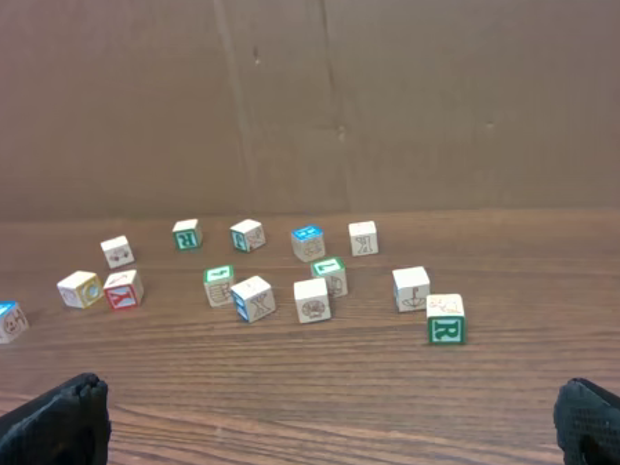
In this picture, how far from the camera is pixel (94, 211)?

81.9cm

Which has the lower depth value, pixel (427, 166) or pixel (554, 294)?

Pixel (554, 294)

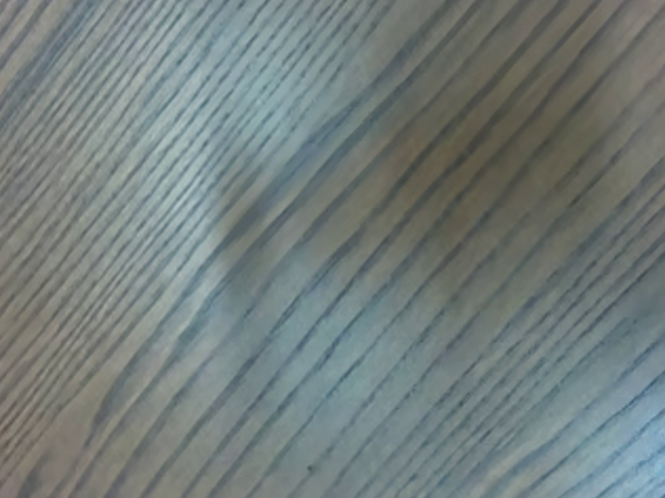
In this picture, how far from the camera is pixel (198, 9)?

21.1cm

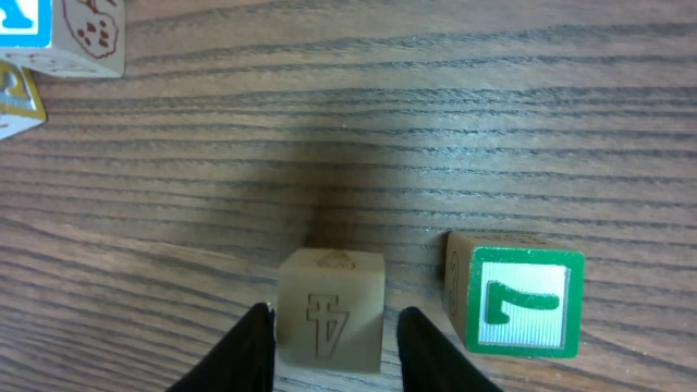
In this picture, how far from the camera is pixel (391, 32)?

12.5cm

